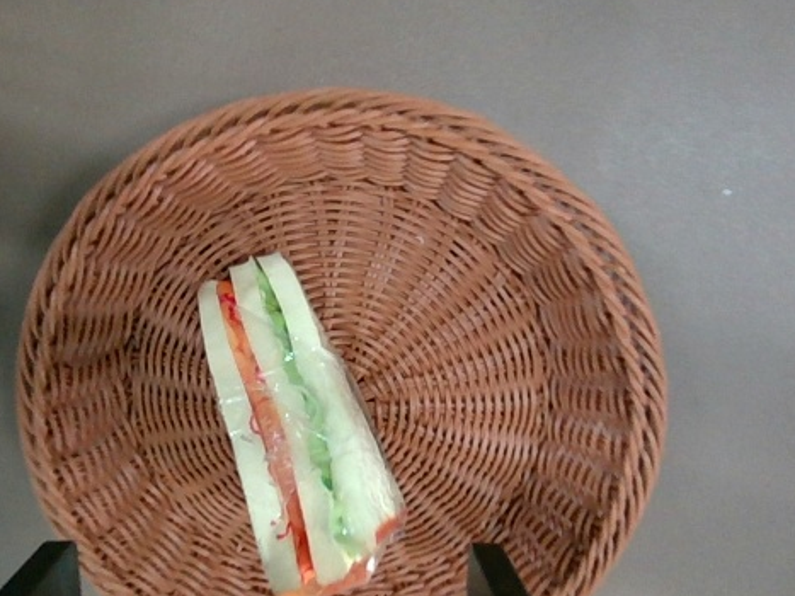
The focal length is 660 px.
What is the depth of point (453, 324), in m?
0.321
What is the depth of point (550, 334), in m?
0.319
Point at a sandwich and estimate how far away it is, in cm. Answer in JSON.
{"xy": [297, 424], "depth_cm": 26.1}
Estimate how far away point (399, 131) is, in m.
0.267
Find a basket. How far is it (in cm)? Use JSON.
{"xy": [511, 263], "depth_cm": 31.3}
